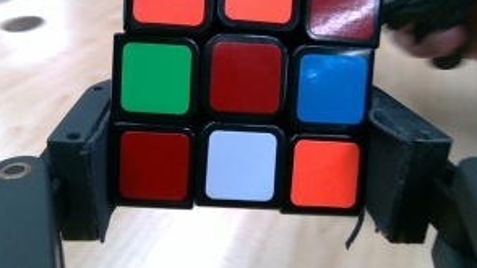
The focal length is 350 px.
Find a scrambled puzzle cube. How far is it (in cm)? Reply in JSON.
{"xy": [247, 44], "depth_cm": 8.3}
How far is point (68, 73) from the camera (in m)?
0.332
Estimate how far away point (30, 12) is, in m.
0.458
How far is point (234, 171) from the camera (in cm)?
8.4
